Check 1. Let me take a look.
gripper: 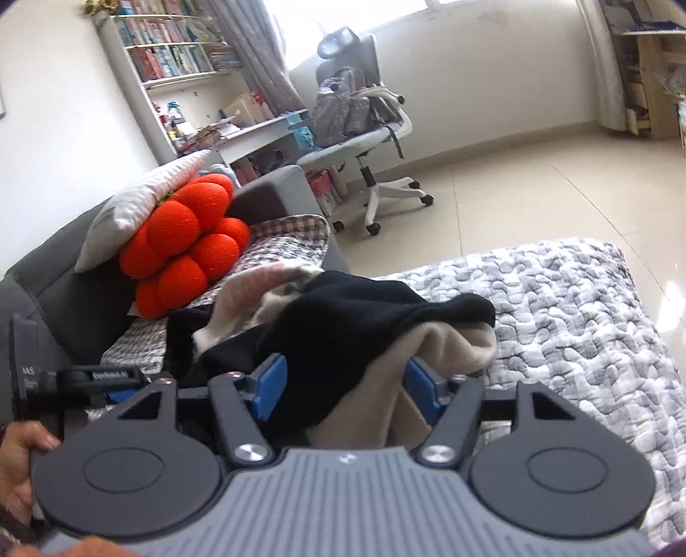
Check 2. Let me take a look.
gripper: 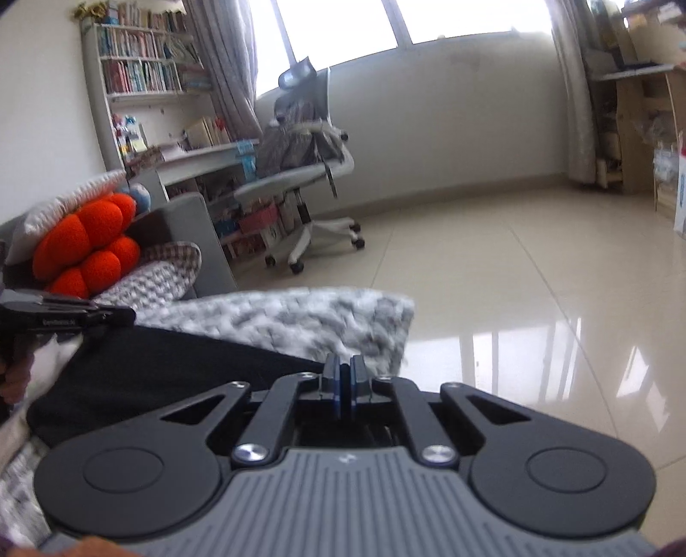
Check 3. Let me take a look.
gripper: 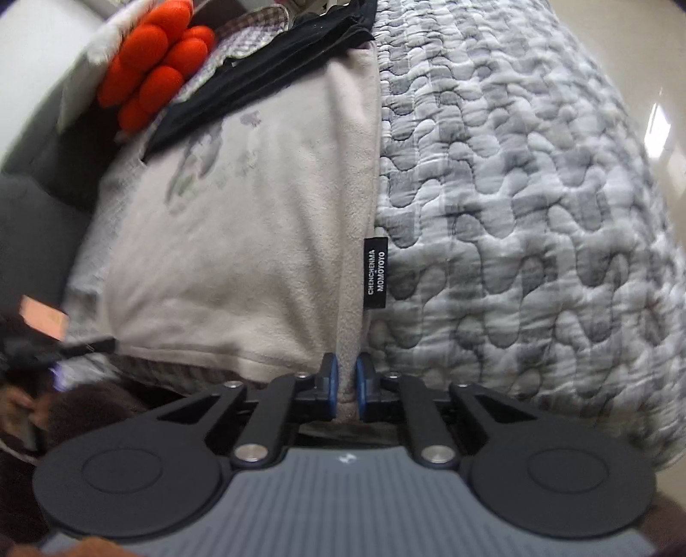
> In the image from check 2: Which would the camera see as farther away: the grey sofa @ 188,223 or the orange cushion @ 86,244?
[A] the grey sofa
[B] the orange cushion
A
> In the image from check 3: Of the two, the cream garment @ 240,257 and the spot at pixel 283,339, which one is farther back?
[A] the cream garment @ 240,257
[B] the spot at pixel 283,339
A
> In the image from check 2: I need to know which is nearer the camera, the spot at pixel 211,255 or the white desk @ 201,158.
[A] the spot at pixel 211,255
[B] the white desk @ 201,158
A
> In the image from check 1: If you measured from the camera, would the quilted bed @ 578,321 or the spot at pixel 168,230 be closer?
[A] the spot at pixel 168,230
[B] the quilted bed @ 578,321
B
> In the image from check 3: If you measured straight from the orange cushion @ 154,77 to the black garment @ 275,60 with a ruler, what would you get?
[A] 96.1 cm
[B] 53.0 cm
B
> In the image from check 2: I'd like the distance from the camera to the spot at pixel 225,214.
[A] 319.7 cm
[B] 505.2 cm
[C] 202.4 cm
C
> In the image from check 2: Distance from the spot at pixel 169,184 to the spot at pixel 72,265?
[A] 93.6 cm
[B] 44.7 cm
A
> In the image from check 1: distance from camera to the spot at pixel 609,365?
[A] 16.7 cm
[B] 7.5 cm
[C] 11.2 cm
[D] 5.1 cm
A
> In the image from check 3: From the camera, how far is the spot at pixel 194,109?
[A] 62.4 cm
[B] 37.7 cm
B
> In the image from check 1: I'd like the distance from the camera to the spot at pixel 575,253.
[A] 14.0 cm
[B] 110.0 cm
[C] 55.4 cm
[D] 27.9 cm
D
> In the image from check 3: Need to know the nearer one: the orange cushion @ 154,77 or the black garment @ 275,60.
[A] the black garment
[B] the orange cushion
A
